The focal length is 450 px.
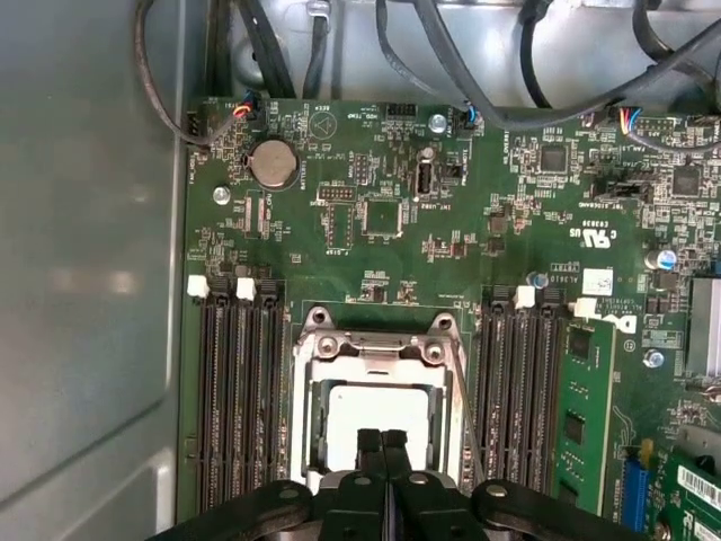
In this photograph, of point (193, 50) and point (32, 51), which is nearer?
point (32, 51)

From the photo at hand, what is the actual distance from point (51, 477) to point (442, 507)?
11.0 cm

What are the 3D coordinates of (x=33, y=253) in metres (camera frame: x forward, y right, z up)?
(0.115, -0.085, 0.006)

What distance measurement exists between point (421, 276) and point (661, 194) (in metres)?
0.111

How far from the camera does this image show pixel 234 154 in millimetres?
199

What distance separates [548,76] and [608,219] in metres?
0.072

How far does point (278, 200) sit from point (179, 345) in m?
0.079

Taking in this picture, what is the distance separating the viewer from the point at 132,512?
6.89 inches

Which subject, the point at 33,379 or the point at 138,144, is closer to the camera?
the point at 33,379

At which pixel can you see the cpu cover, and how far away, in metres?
[377,351], 0.194 metres

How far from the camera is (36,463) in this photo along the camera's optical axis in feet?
0.395

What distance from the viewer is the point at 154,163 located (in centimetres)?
17.7

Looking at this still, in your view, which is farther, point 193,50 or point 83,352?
point 193,50

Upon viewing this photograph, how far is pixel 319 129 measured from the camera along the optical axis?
198 mm

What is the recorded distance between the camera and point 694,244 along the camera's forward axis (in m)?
0.194

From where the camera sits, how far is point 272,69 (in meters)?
0.207

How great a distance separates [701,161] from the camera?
0.193 m

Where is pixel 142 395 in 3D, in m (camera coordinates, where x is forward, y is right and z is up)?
(0.175, -0.085, -0.047)
